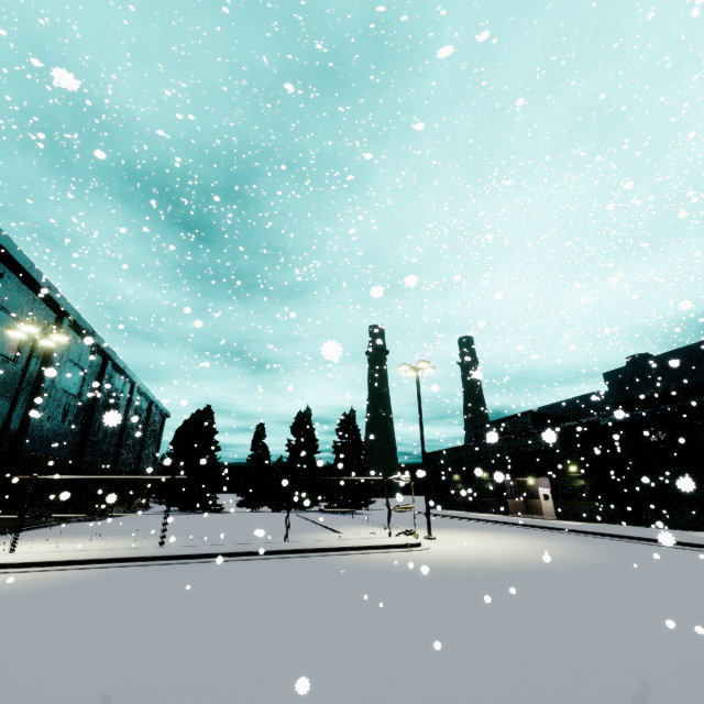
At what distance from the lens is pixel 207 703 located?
4.57m

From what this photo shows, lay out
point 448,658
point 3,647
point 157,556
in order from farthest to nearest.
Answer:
point 157,556
point 3,647
point 448,658

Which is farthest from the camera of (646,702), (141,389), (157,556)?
(141,389)

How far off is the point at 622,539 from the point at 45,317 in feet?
130

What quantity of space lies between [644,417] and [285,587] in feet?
83.9

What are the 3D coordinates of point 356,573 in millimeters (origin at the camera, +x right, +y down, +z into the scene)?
(166, 7414, 11773)

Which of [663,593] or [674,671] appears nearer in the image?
[674,671]

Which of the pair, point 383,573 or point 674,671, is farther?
point 383,573

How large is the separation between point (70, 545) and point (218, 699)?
56.5 feet

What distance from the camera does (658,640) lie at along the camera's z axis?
6414mm

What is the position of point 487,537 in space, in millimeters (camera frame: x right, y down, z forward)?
(7990, 10901, 20703)

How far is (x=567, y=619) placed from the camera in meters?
7.47

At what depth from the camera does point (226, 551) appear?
1439 cm

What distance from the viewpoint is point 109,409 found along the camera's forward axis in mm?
39281

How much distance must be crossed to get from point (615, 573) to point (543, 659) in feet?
27.5

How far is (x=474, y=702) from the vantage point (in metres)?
4.56

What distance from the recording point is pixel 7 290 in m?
21.5

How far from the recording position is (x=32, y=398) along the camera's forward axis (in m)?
24.7

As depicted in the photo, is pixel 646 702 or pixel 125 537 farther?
pixel 125 537

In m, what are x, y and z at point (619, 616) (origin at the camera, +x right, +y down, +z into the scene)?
(5.83, 5.76, 7.67)

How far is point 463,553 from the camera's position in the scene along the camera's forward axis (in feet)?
50.4

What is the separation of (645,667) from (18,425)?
32.7m

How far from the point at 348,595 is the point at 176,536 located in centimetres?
1634
